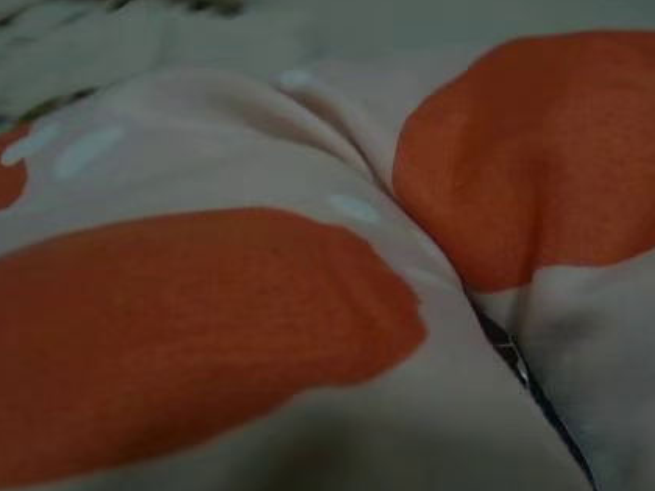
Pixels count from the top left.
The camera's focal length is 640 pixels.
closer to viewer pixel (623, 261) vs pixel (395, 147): pixel (623, 261)
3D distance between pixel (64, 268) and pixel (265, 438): 0.03m
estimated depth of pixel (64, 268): 0.08m
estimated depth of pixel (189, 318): 0.07m
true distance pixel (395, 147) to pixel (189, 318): 0.04m
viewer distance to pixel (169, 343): 0.07m
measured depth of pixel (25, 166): 0.10m
